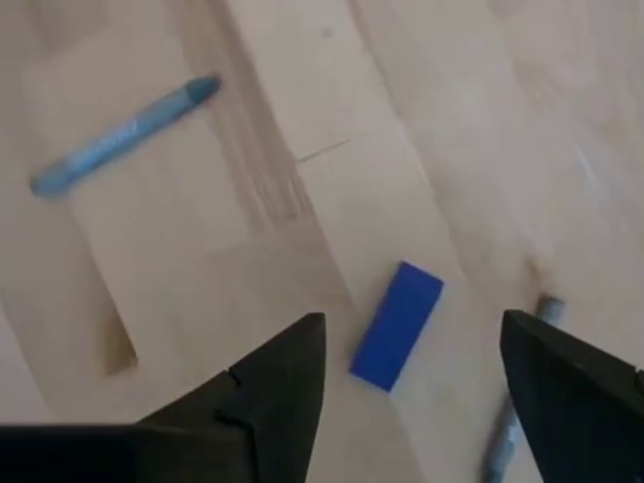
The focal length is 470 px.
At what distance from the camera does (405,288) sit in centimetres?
18.4

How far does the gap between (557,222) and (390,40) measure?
0.098 meters

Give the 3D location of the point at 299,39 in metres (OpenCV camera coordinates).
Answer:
(-0.009, -0.080, 0.187)

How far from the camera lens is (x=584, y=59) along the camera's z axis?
172 millimetres

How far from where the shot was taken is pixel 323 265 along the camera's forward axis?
0.191 meters

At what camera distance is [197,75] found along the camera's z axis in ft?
0.635

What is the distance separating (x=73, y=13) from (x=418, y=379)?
0.205m

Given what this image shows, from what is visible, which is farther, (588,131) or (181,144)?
(181,144)

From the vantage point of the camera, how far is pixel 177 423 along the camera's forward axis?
0.059 metres

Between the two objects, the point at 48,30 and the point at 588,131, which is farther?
the point at 48,30

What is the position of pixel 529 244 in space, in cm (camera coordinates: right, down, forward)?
(8.4, 0.1, 17.9)

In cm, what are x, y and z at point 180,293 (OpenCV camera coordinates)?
(-5.9, 2.2, 20.0)

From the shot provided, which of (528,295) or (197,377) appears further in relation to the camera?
(197,377)

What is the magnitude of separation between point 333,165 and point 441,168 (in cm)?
4.3

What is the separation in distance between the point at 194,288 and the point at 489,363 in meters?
0.126

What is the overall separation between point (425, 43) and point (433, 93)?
20 millimetres

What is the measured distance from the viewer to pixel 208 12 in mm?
191

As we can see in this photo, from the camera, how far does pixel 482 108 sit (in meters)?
0.179

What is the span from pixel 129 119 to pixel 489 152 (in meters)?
0.145

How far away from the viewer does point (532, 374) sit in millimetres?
85

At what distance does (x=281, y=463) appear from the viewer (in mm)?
71
